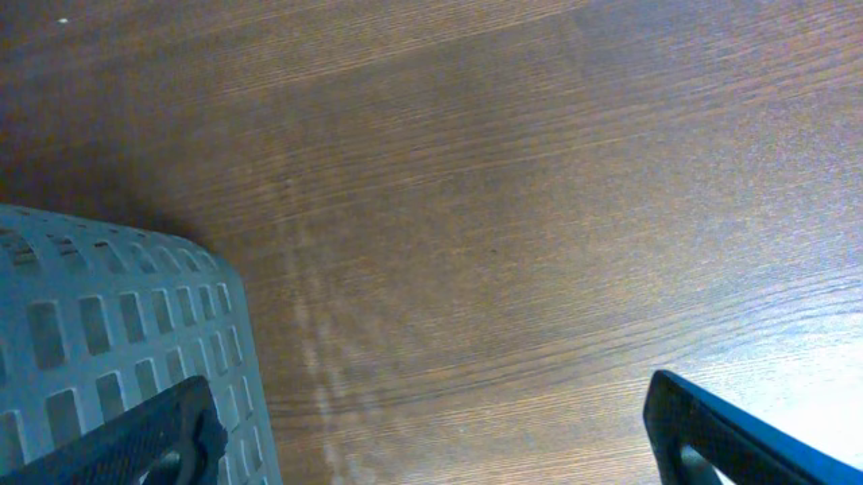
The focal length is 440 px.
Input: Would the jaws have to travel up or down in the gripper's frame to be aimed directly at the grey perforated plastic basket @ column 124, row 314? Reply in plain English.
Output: Shift down.
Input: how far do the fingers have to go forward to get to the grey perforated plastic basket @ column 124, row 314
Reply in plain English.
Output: That'd be 10.5 cm.
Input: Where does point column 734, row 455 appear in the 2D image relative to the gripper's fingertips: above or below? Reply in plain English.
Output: Point column 734, row 455 appears below the gripper's fingertips in the 2D image.
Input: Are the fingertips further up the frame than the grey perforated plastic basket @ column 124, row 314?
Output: No.
